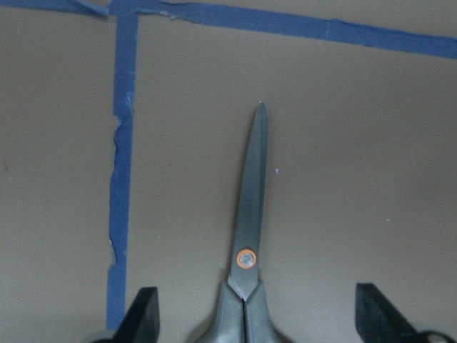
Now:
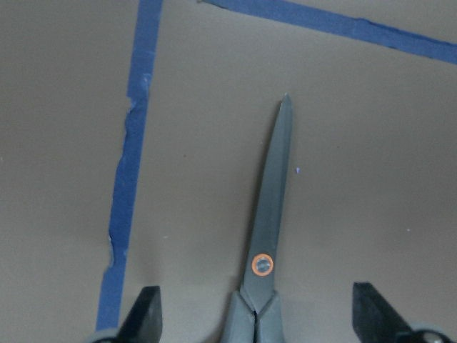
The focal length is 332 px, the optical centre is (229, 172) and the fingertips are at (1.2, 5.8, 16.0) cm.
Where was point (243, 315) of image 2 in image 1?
[231, 302]
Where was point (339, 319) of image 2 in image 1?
[324, 302]
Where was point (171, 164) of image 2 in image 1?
[158, 173]
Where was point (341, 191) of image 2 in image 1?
[320, 188]
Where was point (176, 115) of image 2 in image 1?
[159, 128]
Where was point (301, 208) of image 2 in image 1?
[282, 205]
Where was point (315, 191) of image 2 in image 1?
[294, 189]
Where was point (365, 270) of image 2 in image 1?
[347, 259]
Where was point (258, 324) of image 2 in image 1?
[245, 310]
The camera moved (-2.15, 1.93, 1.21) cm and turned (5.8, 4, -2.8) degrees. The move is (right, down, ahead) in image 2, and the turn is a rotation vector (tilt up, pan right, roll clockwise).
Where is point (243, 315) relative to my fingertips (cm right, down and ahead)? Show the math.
Same point in image 1: (231, 302)
Lens distortion: small
Without the rotation = (231, 302) rotated by (-5.8, -4, 2.8) degrees = (200, 342)
Parallax in x = 200 - 243 = -43 px
Pixels from centre = 200 - 229 = -29 px
Depth = (focal length × move right - pixels from centre × move ahead) / parallax = (332 × (-2.15) - (-29) × 1.21) / (-43) = (-713.8 - (-35.09)) / (-43) = -678.71 / (-43) = 15.8 cm
Right of the camera = (x - centre x) × depth / focal length = (243 - 229) × 15.8 / 332 = 0.7 cm
Down from the camera = (y - centre y) × depth / focal length = (315 - 172) × 15.8 / 332 = 6.8 cm
From the fingertips = (right, down, depth) - fingertips = (0.7, 6.8, 15.8) - (1.2, 5.8, 16.0) = (-0.5, 1.0, -0.2) cm
Between the fingers? yes
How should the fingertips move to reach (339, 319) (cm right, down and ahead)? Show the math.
Same point in image 1: (324, 302)
Lens distortion: small
Without the rotation = (324, 302) rotated by (-5.8, -4, 2.8) degrees = (296, 344)
Parallax in x = 296 - 339 = -43 px
Pixels from centre = 296 - 229 = 67 px
Depth = (focal length × move right - pixels from centre × move ahead) / parallax = (332 × (-2.15) - 67 × 1.21) / (-43) = (-713.8 - 81.07) / (-43) = -794.87 / (-43) = 18.5 cm
Right of the camera = (x - centre x) × depth / focal length = (339 - 229) × 18.5 / 332 = 6.1 cm
Down from the camera = (y - centre y) × depth / focal length = (319 - 172) × 18.5 / 332 = 8.2 cm
From the fingertips = (right, down, depth) - fingertips = (6.1, 8.2, 18.5) - (1.2, 5.8, 16.0) = (4.9, 2.4, 2.5) cm
Between the fingers? no
